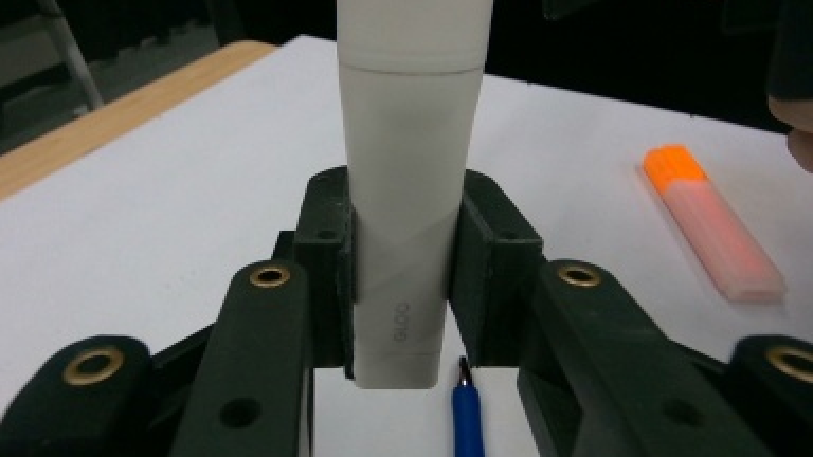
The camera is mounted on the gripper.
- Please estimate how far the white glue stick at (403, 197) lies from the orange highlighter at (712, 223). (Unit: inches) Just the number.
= 9.4
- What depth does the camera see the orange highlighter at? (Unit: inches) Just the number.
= 9.6
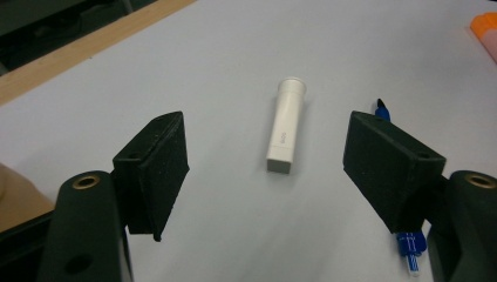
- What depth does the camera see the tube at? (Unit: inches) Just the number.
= 8.0
